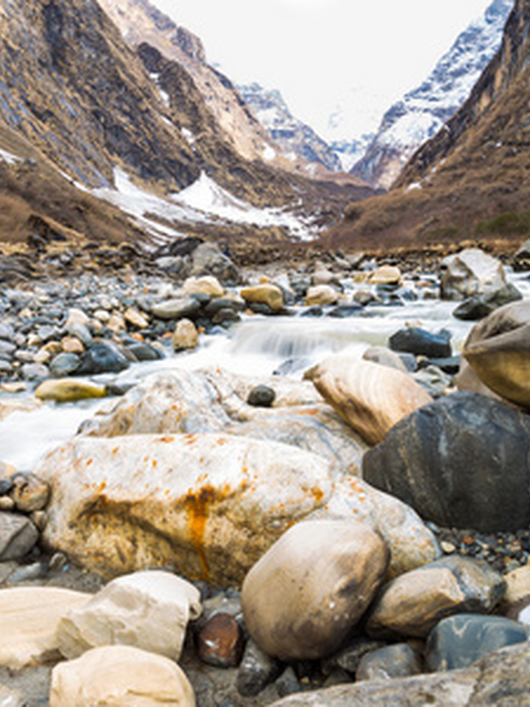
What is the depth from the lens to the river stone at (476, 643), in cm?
179.5
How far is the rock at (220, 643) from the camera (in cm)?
216.0
